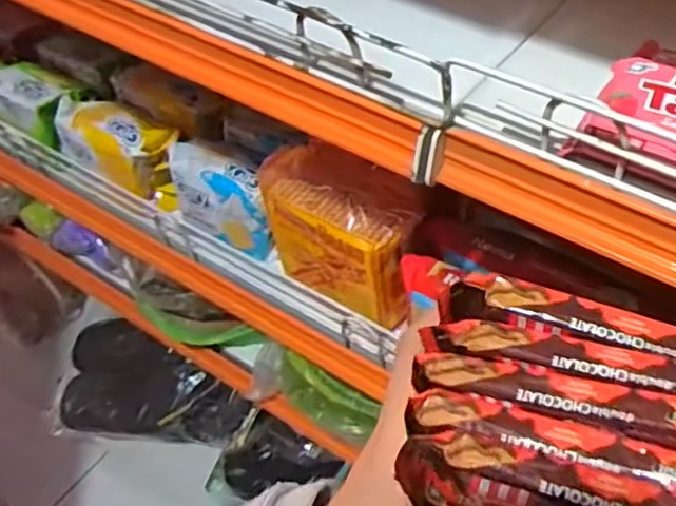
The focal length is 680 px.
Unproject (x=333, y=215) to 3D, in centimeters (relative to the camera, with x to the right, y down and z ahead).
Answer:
(-0.1, -3.1, 56.3)

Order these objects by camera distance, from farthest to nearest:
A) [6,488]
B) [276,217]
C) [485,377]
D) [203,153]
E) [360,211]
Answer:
[6,488], [203,153], [276,217], [360,211], [485,377]

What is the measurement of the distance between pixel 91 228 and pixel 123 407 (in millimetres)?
320

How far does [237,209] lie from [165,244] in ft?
0.443

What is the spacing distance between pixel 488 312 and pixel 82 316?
112.9 centimetres

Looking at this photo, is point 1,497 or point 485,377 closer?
point 485,377

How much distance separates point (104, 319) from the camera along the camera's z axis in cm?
128.4

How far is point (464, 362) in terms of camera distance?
276mm

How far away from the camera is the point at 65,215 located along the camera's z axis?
40.18 inches

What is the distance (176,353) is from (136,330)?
0.117m

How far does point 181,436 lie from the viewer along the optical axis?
3.602ft

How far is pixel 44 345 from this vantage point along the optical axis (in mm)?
1297

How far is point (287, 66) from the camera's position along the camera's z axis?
0.402 metres

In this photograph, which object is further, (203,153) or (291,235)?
(203,153)

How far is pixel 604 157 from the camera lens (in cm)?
30.8

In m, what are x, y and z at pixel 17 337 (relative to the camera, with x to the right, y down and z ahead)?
(-0.531, 0.138, 1.303)

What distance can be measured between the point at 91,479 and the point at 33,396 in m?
0.205

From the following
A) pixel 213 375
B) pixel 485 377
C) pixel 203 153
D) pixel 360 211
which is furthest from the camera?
pixel 213 375

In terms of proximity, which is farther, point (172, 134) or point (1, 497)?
point (1, 497)

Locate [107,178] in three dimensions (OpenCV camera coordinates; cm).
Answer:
(-22.8, -7.9, 74.9)

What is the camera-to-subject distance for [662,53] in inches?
14.53

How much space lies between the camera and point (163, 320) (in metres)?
0.880

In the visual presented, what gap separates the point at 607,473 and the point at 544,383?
39mm
